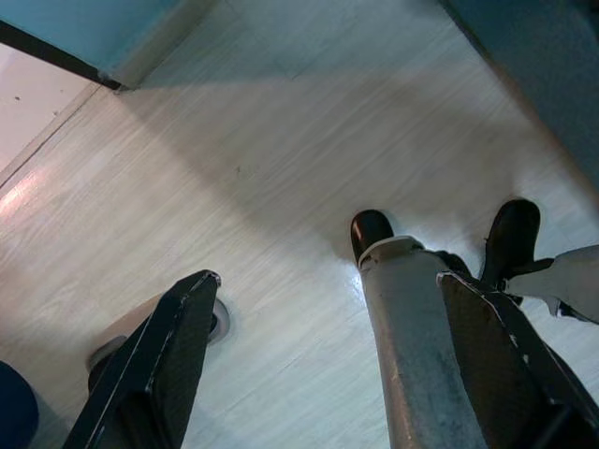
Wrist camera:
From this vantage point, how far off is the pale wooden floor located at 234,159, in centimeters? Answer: 63.1 cm
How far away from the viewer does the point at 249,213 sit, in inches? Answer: 25.2 in
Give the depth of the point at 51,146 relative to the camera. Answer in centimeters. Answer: 65.0 cm
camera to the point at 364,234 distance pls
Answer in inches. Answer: 23.3 in
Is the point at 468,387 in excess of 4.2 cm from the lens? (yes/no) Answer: yes
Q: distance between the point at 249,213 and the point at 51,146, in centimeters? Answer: 35.8 cm
